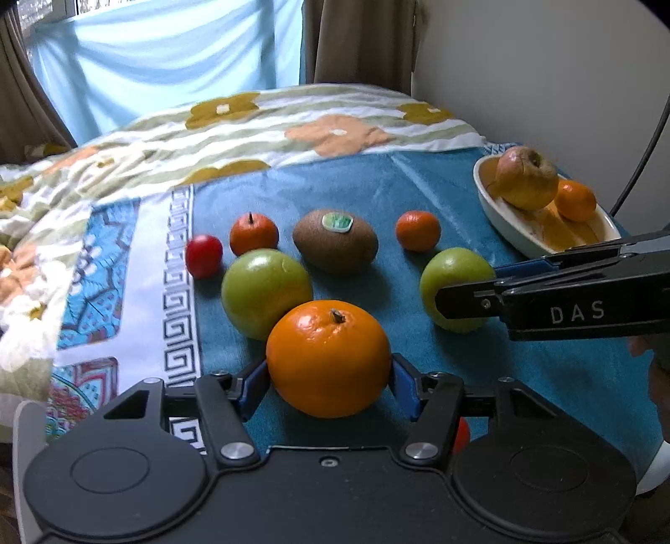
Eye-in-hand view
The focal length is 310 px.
Tell me how wide the orange at pixel [326, 352] is. Answer in inches.
Answer: 2.2
I'm trying to tell which is farther from the camera, the kiwi or the orange at pixel [326, 352].
Answer: kiwi
The blue cloth at pixel [108, 68] — depth, in inches?
Answer: 34.3
the depth at the green apple at pixel [264, 284], in inches?
Answer: 6.7
